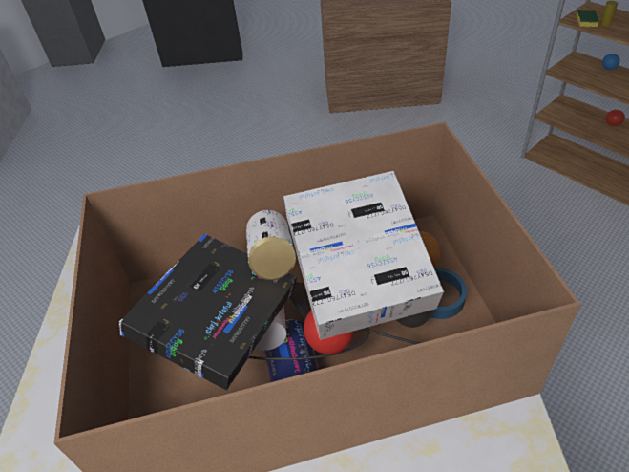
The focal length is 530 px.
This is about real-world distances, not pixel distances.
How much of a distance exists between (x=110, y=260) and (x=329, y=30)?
1.990 metres

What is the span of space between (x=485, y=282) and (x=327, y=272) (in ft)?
1.061

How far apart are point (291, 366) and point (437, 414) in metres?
0.214

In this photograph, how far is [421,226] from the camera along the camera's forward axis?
3.371ft

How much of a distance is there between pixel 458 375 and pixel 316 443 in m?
0.209

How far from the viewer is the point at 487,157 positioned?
2521 millimetres

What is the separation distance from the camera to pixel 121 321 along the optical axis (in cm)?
66.3

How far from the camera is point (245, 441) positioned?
0.658 m

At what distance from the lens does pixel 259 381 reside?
0.827 m

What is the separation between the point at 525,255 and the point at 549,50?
1.721 m

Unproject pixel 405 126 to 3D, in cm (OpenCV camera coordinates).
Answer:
(47.7, -57.4, 274.2)

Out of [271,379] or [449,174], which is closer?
[271,379]

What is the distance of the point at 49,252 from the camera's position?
2294 millimetres

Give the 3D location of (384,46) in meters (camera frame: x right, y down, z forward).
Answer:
(0.350, -0.948, 2.605)

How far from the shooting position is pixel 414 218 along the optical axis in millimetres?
1042

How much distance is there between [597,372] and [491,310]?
3.639 feet

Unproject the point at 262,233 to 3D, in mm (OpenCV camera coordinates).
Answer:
(-73, -4, 745)

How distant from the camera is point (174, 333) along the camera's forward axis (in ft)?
2.178

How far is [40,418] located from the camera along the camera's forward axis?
81.7 cm
